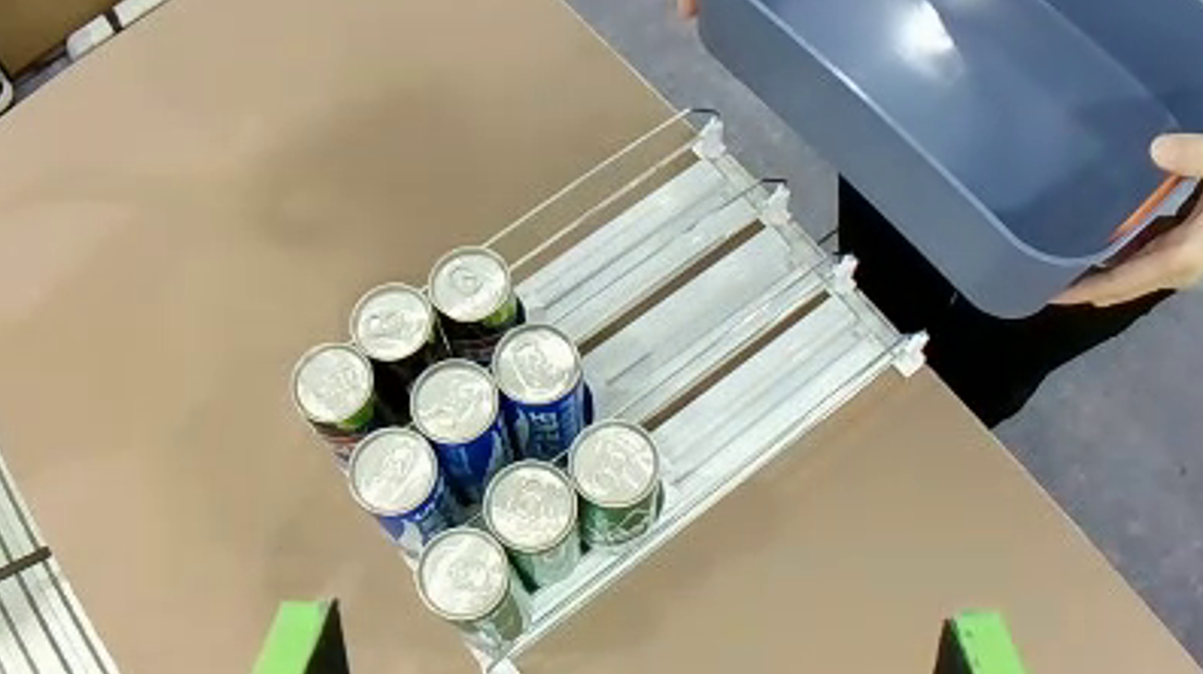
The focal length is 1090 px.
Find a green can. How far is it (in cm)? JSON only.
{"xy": [612, 462], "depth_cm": 60.6}
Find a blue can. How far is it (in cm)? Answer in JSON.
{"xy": [539, 365], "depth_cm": 63.0}
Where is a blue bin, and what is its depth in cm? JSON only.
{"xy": [976, 47], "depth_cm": 62.4}
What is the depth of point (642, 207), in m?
0.824
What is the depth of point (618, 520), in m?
0.627
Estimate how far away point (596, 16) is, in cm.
199.7
